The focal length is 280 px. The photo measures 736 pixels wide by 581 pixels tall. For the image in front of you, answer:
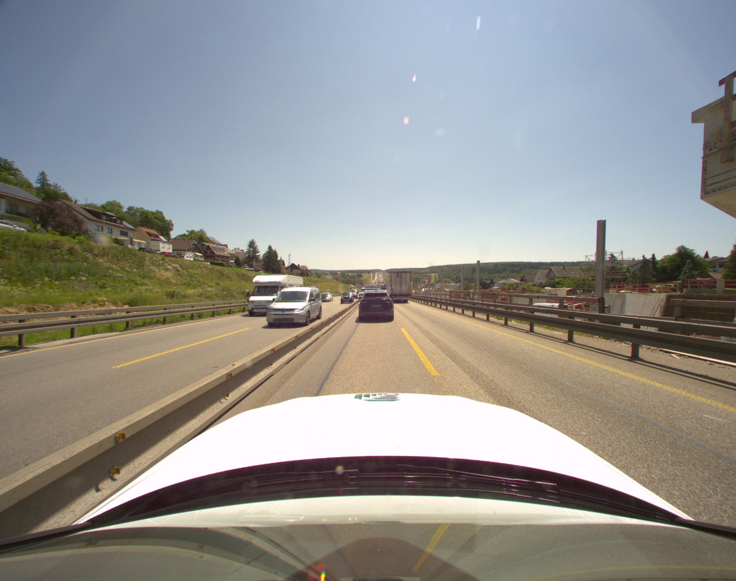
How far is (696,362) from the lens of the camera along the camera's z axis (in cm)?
554

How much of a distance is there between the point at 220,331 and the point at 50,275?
24.4 meters

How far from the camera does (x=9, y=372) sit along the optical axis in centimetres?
546

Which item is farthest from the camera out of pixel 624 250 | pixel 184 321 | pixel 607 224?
pixel 624 250

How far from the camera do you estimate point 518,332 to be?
31.7ft

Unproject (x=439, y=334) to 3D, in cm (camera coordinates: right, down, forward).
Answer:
(228, 154, 944)

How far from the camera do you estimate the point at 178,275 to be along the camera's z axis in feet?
151

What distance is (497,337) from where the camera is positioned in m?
8.76

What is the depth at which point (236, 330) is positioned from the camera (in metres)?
11.1

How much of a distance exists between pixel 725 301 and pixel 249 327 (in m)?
14.2

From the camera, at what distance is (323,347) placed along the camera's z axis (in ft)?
24.4

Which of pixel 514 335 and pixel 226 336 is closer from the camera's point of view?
pixel 514 335

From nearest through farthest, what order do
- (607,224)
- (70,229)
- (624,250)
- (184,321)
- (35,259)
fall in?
(607,224)
(184,321)
(35,259)
(624,250)
(70,229)

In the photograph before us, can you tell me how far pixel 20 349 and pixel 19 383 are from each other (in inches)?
196

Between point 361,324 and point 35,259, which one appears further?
point 35,259

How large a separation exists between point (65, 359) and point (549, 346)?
11.8 meters

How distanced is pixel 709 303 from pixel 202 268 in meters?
73.1

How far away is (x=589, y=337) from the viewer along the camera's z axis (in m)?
8.46

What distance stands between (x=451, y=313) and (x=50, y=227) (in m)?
71.5

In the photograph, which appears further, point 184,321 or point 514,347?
point 184,321

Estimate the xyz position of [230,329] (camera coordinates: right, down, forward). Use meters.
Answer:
(-5.76, 1.64, 11.16)

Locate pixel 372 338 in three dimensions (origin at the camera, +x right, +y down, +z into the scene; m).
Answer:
(-0.01, 1.58, 8.92)

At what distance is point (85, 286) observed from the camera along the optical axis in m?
24.6
